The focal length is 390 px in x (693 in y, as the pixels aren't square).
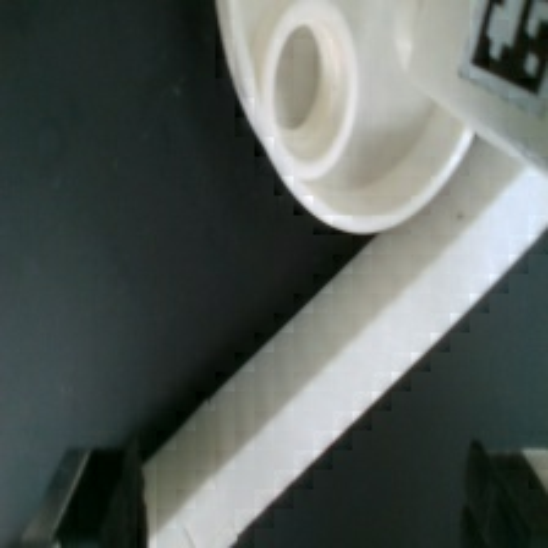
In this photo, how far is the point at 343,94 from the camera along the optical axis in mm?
128

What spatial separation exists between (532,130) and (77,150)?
5.63 inches

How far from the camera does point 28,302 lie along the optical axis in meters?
0.15

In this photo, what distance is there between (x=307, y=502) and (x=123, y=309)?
10.8cm

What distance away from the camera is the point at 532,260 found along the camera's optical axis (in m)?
0.20

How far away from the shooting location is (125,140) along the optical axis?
142mm

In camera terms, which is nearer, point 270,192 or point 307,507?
point 270,192

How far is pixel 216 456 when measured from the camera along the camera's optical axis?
15.3cm

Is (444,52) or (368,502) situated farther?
(368,502)

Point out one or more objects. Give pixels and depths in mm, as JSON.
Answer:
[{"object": "tagged leg", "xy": [502, 50], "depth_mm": 105}, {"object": "seat", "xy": [368, 148], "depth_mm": 156}]

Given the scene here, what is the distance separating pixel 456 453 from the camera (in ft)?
0.72

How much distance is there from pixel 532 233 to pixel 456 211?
3.3 cm

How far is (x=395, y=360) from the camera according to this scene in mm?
155

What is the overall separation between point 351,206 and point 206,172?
5.6 centimetres

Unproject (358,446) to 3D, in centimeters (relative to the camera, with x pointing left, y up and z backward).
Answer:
(-4.2, -5.2, -20.1)

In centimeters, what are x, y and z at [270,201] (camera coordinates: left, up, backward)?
(0.3, 1.6, -16.1)

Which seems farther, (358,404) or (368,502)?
(368,502)

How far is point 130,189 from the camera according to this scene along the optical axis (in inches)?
5.76
